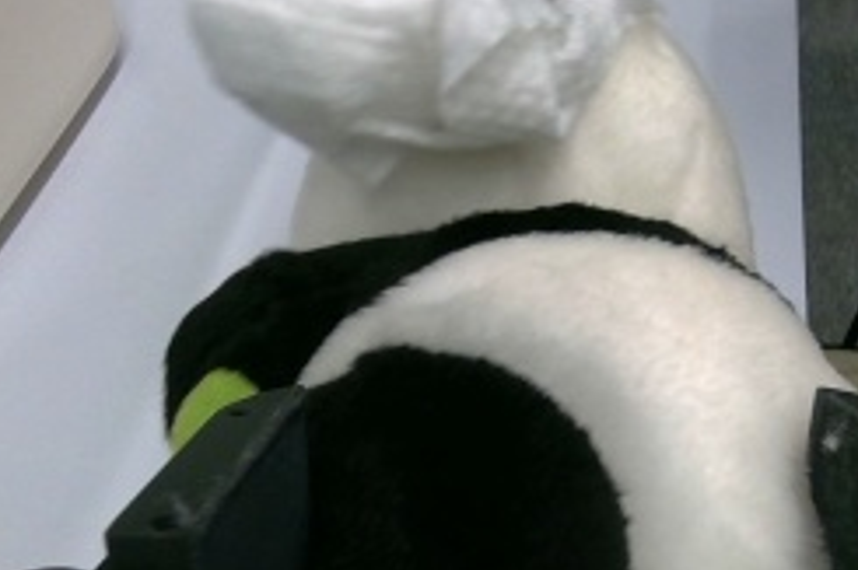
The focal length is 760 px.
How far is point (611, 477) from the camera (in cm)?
9.5
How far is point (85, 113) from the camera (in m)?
0.323
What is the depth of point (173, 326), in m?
0.272
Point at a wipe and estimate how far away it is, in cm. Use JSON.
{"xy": [400, 61], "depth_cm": 12.2}
